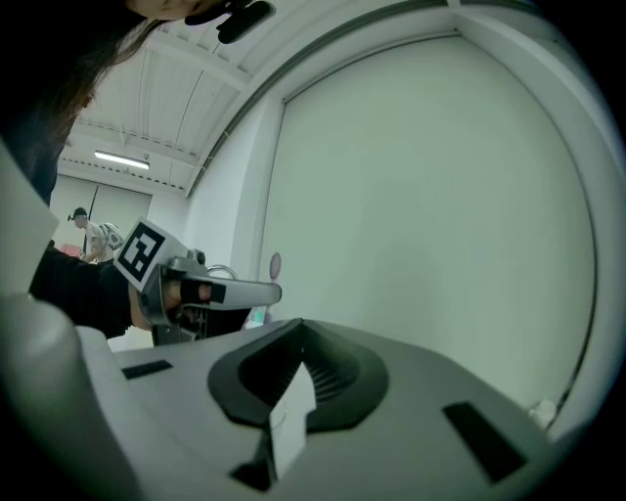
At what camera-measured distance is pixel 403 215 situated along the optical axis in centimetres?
41.7

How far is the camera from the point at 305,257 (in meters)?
0.636

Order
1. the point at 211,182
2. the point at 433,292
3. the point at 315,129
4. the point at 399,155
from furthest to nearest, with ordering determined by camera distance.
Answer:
the point at 211,182 → the point at 315,129 → the point at 399,155 → the point at 433,292

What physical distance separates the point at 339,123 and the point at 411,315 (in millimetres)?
885

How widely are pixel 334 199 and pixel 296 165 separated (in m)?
0.364

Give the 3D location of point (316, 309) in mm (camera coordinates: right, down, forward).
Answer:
(20, 245, 567)

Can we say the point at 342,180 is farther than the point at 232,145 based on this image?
No

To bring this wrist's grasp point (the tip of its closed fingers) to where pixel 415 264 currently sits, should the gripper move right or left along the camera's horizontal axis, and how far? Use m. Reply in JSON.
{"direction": "right", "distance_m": 0.311}

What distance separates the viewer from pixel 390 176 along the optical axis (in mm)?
451

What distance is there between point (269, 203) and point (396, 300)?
2.710 ft

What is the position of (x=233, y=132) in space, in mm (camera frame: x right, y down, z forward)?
(-925, -1375, 1361)

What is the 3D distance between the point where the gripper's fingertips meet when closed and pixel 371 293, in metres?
0.408

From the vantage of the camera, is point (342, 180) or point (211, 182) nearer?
point (342, 180)

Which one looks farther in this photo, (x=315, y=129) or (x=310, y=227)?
(x=315, y=129)

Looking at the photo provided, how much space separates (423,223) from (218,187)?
1.498 m

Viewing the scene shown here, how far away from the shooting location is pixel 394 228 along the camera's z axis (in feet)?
1.414

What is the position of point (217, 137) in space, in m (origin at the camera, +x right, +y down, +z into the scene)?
(-1.236, -1.466, 1.478)

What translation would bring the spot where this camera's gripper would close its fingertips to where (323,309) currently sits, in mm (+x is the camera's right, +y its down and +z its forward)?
(53, 184, 442)

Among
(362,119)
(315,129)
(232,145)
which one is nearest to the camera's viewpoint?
(362,119)

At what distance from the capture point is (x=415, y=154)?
15.74 inches

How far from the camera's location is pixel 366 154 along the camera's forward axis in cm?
51.6

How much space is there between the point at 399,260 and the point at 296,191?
0.577m

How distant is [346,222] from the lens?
0.538m

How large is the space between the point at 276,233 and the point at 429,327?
2.514 feet

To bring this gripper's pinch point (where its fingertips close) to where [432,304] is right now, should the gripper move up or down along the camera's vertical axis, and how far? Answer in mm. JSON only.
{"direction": "down", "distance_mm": 106}

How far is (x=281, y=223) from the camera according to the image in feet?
2.532

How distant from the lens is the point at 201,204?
1.615m
